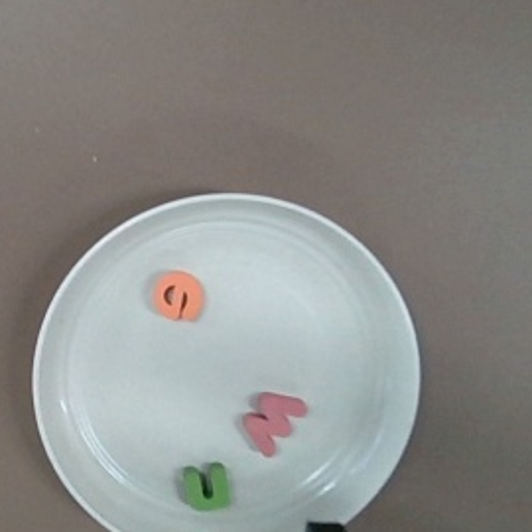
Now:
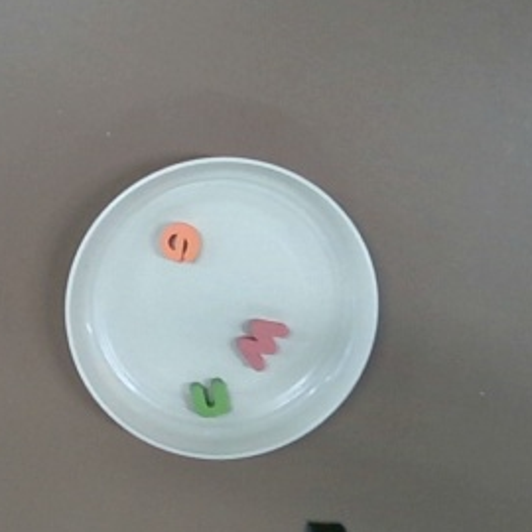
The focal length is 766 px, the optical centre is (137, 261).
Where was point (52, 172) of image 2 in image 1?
[23, 203]
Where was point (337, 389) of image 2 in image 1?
[365, 483]
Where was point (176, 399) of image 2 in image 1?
[166, 486]
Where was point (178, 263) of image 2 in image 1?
[174, 320]
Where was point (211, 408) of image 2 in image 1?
[209, 500]
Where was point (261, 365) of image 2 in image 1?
[271, 449]
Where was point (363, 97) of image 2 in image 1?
[407, 127]
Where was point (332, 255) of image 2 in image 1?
[364, 318]
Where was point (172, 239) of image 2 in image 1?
[168, 291]
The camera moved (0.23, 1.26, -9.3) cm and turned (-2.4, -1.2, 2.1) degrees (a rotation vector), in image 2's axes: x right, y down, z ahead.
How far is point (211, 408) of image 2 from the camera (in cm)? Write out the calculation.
In image 1: (209, 500)
Lens distortion: small
With the camera's turn undone = (209, 500) rotated by (2.4, 1.2, -2.1) degrees = (232, 463)
Parallax in y = 463 - 408 = 55 px
Pixels from centre = 463 - 261 = 202 px
Depth = (focal length × move down - pixels from centre × move ahead) / parallax = (766 × 1.26 - 202 × (-9.3)) / 55 = (965.16 - (-1878.6)) / 55 = 2843.76 / 55 = 51.7 cm
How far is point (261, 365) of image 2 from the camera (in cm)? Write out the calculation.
In image 1: (271, 449)
Lens distortion: small
With the camera's turn undone = (271, 449) rotated by (2.4, 1.2, -2.1) degrees = (292, 411)
Parallax in y = 411 - 365 = 46 px
Pixels from centre = 411 - 261 = 150 px
Depth = (focal length × move down - pixels from centre × move ahead) / parallax = (766 × 1.26 - 150 × (-9.3)) / 46 = (965.16 - (-1395)) / 46 = 2360.16 / 46 = 51.3 cm
